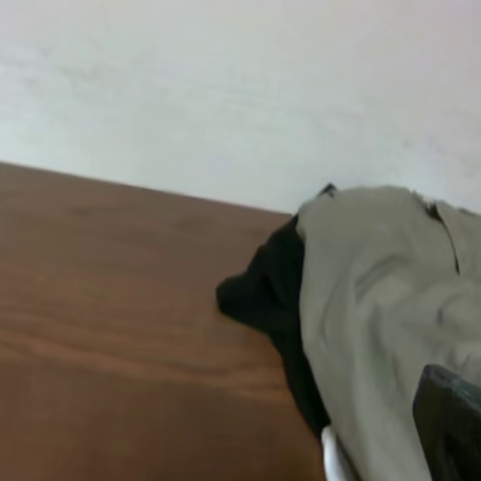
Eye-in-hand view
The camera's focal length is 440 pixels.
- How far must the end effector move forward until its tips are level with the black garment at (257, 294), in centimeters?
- The axial distance from the jaws to the black garment at (257, 294) is 27.6 cm.
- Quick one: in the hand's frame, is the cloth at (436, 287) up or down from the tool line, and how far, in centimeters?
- For the arm to point straight at the cloth at (436, 287), its up/down shift in the gripper's own frame is 10.7 cm down.
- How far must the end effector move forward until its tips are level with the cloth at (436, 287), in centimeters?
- The axial distance from the jaws to the cloth at (436, 287) is 22.5 cm.
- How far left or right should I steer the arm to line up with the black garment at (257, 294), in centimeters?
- Lining my fingers up with the black garment at (257, 294) takes a sideways move of 5.0 cm right.
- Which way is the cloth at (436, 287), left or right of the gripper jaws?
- In the photo, the cloth at (436, 287) is found to the right of the gripper.
